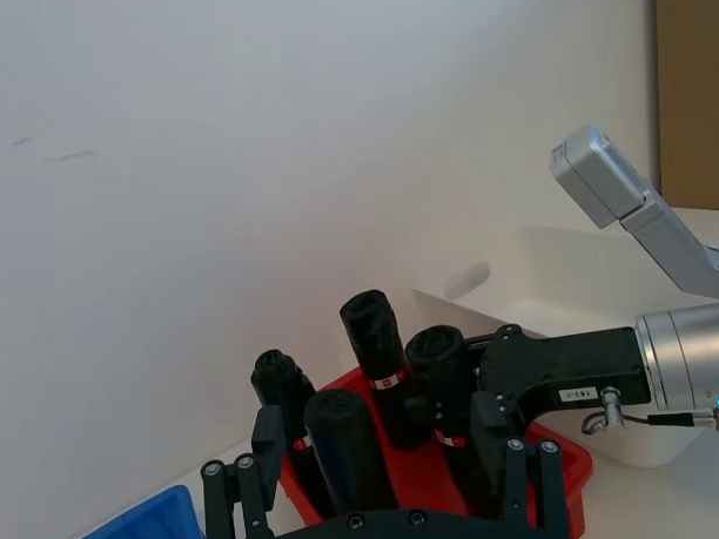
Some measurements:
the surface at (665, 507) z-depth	0.34 m.
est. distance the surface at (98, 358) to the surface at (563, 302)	0.54 m.
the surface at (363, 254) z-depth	0.58 m.
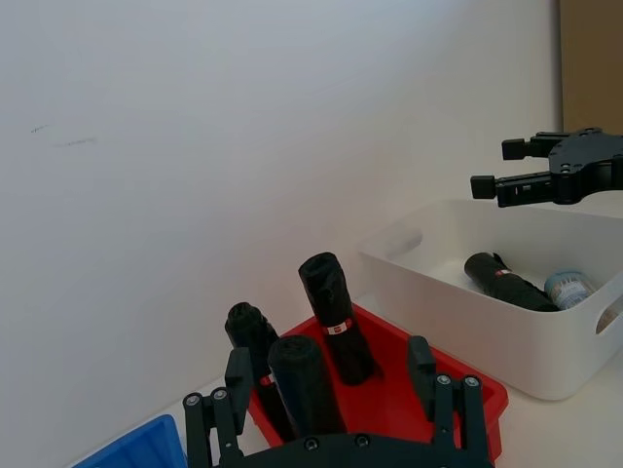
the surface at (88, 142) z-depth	0.42 m.
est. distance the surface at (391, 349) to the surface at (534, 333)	0.15 m.
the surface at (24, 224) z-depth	0.40 m.
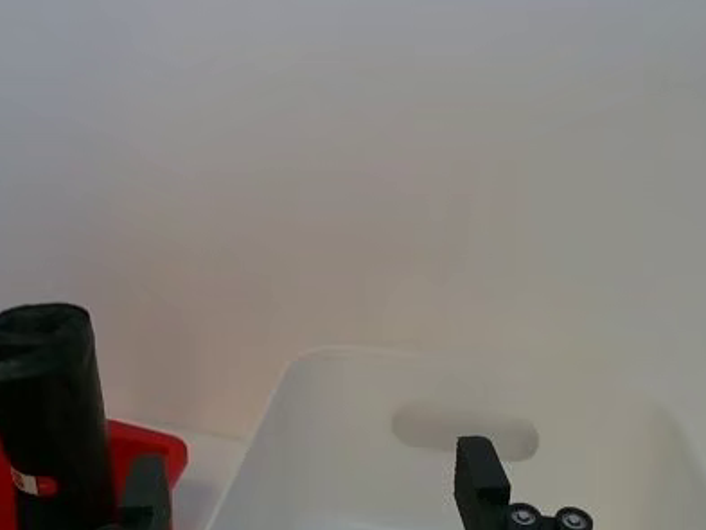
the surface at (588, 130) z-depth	0.37 m.
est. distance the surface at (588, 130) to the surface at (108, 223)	0.29 m.
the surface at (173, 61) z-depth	0.39 m.
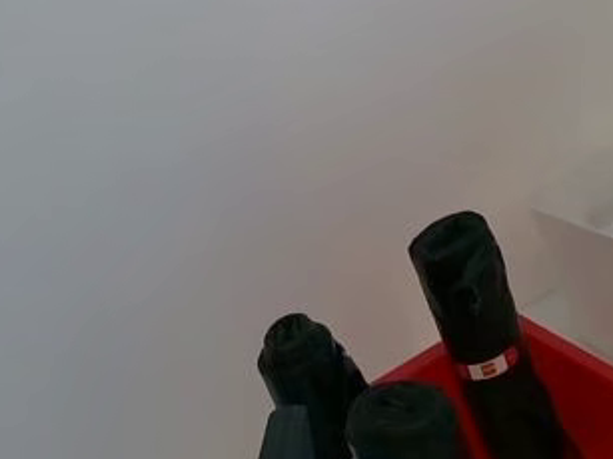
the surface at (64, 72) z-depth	0.47 m.
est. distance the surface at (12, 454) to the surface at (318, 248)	0.22 m.
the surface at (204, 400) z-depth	0.55 m.
